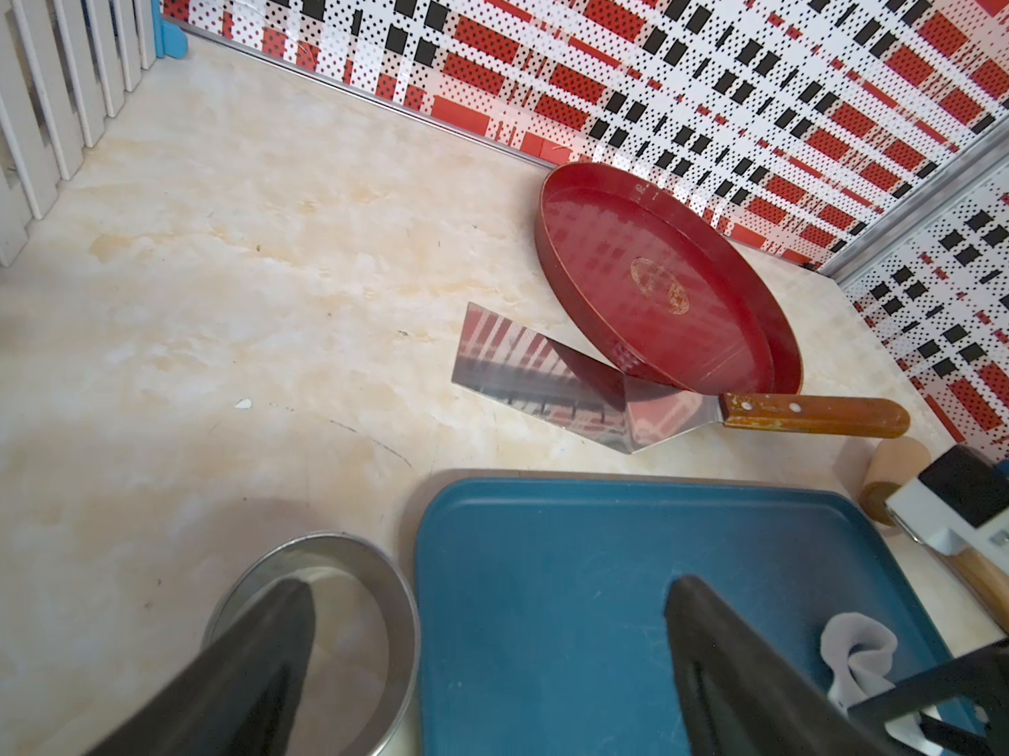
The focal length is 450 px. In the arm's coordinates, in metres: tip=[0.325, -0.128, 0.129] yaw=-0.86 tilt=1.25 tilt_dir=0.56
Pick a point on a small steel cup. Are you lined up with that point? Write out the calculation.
Small steel cup: pixel (395, 641)
Going straight down, the gripper lands at: (361, 689)
Offset right in the picture ≈ 0.008 m
Offset up in the picture ≈ 0.014 m
Picture right, in the arm's axes = (cos(yaw), sin(yaw)) = (cos(-0.86), sin(-0.86)) = (0.652, -0.758)
Picture up, in the arm's axes = (-sin(yaw), cos(yaw)) = (0.758, 0.652)
Move = offset right × picture right + offset up × picture up = 0.008 × (0.652, -0.758) + 0.014 × (0.758, 0.652) = (0.016, 0.003) m
Goal = tip + move = (0.325, -0.128) + (0.016, 0.003) = (0.341, -0.125) m
Length of the move = √(0.016² + 0.003²) = 0.016 m
Lined up (within 0.02 m)? 0.016 < 0.02, so yes
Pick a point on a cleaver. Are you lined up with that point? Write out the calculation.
Cleaver: pixel (546, 376)
Going straight down, the gripper lands at: (361, 689)
Offset right in the picture ≈ 0.094 m
Offset up in the picture ≈ 0.172 m
Picture right, in the arm's axes = (cos(yaw), sin(yaw)) = (cos(-0.86), sin(-0.86)) = (0.652, -0.758)
Picture up, in the arm's axes = (-sin(yaw), cos(yaw)) = (0.758, 0.652)
Move = offset right × picture right + offset up × picture up = 0.094 × (0.652, -0.758) + 0.172 × (0.758, 0.652) = (0.192, 0.041) m
Goal = tip + move = (0.325, -0.128) + (0.192, 0.041) = (0.517, -0.087) m
Length of the move = √(0.192² + 0.041²) = 0.196 m
Lined up (within 0.02 m)? 0.196 ≥ 0.02, so no
